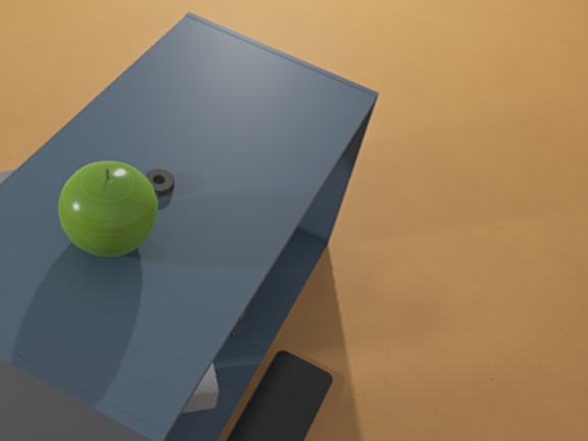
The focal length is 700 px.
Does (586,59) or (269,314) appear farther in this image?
(586,59)

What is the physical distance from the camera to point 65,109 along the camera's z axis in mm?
1013

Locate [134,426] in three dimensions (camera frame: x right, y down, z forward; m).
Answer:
(-0.106, 0.137, 0.463)

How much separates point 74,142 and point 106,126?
3.5cm

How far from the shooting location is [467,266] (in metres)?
0.951

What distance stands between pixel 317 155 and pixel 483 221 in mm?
437

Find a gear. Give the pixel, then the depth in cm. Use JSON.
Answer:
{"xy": [163, 178], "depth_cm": 60.1}

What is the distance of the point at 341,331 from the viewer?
0.851 m

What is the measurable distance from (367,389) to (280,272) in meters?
0.183

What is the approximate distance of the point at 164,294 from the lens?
533 millimetres

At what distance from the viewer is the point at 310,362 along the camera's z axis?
2.677ft

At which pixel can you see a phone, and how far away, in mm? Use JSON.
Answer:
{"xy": [278, 414], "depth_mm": 759}

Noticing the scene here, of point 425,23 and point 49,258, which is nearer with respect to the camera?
point 49,258

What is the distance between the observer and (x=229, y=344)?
80.5 centimetres

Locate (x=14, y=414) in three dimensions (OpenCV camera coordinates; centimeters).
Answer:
(-22.1, 15.3, 55.0)

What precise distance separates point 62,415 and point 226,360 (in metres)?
0.303

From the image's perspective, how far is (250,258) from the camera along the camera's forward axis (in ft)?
1.867

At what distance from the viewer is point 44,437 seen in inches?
22.00

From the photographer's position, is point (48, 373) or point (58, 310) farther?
point (58, 310)
